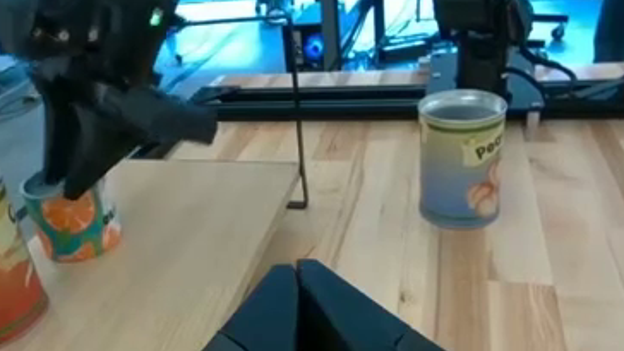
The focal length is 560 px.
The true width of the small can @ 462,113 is 2.4 in.
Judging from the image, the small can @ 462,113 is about 4.6 in long.
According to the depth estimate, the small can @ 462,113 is 18.1 in from the camera.
